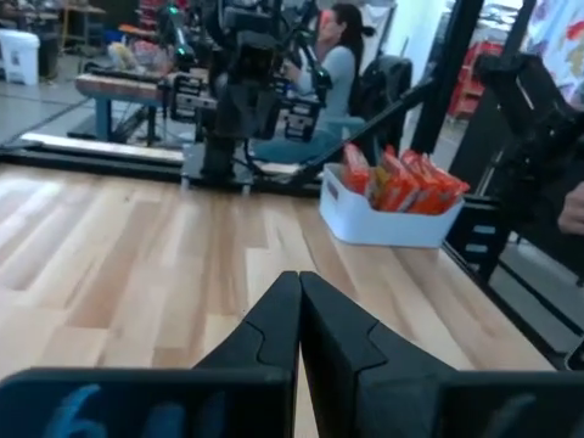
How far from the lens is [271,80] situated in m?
0.49

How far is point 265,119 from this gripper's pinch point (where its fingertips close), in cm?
37.1

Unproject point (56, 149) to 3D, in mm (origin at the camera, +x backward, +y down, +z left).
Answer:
(-702, -130, 437)

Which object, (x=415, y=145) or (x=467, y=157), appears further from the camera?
(x=467, y=157)

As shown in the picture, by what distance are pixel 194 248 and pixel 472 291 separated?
372 mm

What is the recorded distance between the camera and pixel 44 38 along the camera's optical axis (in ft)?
15.87

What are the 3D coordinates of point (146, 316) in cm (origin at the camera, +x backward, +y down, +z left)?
(-37.4, 9.5, 14.2)

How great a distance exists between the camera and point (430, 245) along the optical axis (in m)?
0.63

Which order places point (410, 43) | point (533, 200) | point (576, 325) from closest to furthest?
point (533, 200)
point (576, 325)
point (410, 43)

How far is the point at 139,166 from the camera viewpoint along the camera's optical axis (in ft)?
2.26

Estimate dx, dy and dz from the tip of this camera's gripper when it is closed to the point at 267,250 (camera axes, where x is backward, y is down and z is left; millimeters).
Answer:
(-426, 22, 38)

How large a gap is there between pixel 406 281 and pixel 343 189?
6.08 inches

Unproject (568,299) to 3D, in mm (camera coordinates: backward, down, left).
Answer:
(-2299, 456, -1555)

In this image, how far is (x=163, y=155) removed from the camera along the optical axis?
0.78 m

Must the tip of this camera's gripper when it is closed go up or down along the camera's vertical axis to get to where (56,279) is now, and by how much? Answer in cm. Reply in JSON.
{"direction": "down", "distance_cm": 4.3}

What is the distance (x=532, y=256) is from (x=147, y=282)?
2.96 meters

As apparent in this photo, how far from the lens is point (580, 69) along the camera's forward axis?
2.66 metres

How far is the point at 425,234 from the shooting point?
2.014ft

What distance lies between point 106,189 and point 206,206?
0.16 m

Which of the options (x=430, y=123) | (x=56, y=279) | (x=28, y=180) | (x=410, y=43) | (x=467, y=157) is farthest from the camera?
(x=410, y=43)

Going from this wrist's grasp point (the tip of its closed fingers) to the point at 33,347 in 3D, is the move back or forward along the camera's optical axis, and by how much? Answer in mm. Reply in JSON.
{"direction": "forward", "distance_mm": 203}

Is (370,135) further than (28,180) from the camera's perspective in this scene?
Yes

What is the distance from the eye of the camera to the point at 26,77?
15.341 ft

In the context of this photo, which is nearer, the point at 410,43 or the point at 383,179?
the point at 383,179

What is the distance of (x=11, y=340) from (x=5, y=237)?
0.19 m

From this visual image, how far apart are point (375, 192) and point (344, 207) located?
0.158 ft

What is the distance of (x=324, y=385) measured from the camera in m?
0.08
